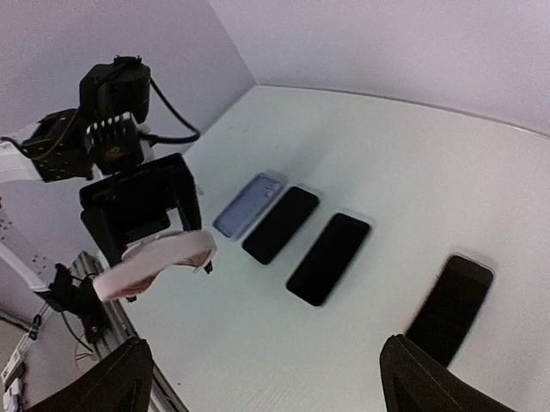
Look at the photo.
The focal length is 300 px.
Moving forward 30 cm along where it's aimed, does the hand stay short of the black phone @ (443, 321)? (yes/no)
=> no
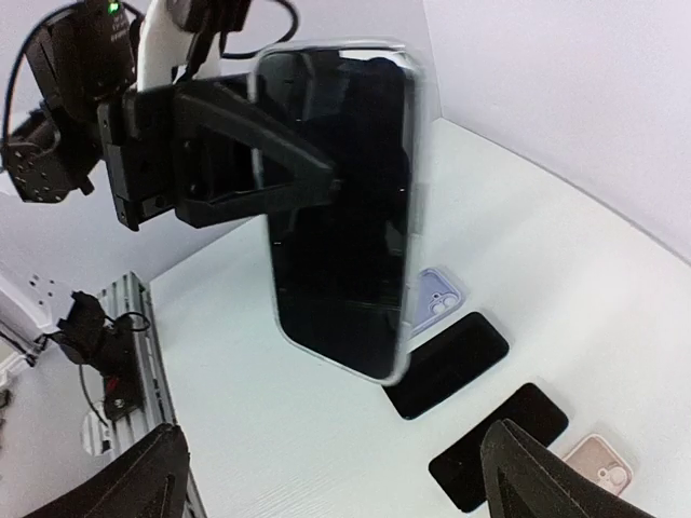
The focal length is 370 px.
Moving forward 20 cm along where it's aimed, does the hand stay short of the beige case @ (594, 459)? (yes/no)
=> no
